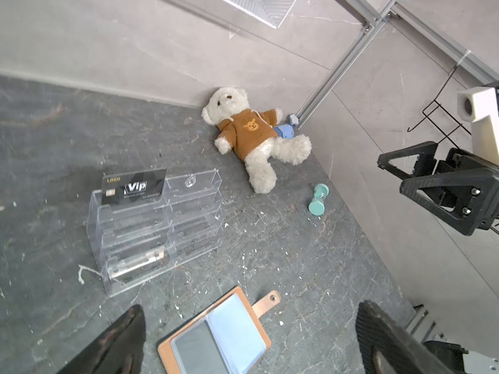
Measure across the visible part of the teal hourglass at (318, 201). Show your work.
Actual span ≈ 10.0 cm
Endpoints: (314, 215), (324, 184)
Span in the image = √((324 − 314)² + (215 − 184)²) = 33 px
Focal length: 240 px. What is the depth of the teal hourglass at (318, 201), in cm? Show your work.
Depth = focal length × actual span ÷ span in the image = 240 × 10.0 ÷ 33 = 72.7 cm
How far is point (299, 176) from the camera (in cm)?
77.2
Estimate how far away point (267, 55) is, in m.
0.709
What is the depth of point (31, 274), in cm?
30.7
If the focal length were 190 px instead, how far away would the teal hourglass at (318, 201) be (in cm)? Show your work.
Depth = focal length × actual span ÷ span in the image = 190 × 10.0 ÷ 33 = 57.6 cm
